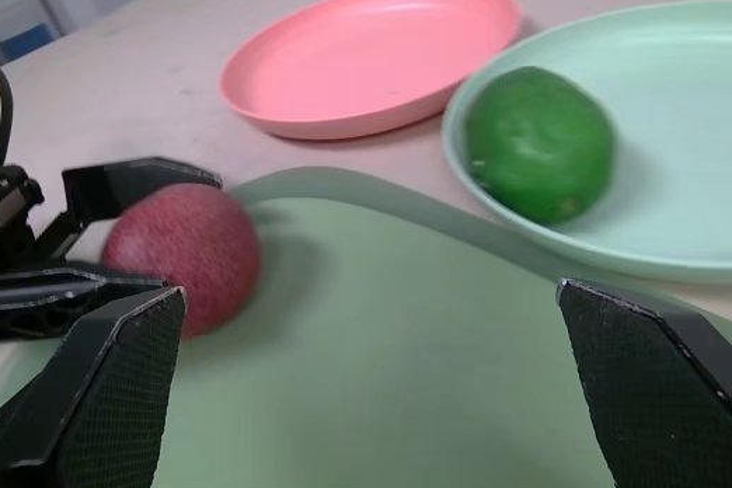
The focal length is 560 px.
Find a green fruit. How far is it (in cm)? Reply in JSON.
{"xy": [539, 135], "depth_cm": 20.9}
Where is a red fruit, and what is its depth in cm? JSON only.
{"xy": [190, 236], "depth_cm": 20.0}
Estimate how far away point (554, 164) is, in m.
0.208
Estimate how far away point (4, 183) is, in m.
0.227
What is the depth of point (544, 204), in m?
0.214
